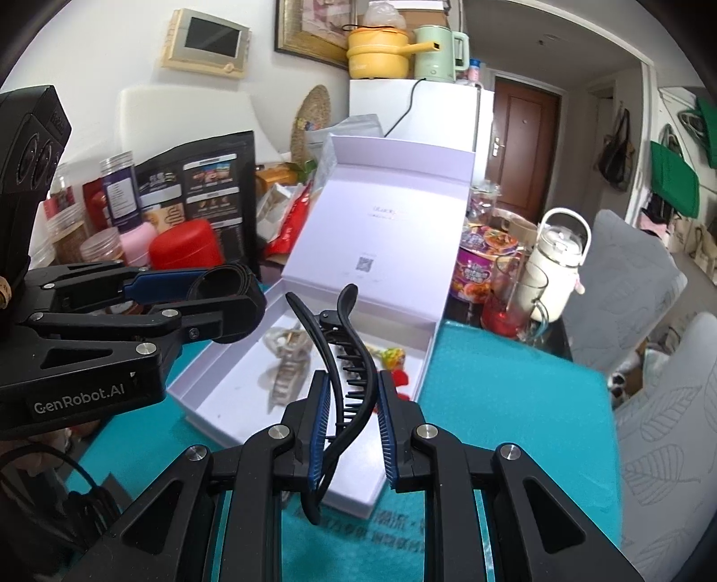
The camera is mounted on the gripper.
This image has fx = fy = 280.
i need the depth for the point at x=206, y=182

About 34.8 cm.

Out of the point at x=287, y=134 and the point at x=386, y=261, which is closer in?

The point at x=386, y=261.

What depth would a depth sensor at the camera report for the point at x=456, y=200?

About 35.4 cm.

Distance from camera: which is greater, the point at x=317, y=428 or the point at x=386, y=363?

The point at x=386, y=363.

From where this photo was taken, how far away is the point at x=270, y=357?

About 33.4 cm.

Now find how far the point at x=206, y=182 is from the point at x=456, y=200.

About 37.1 cm.

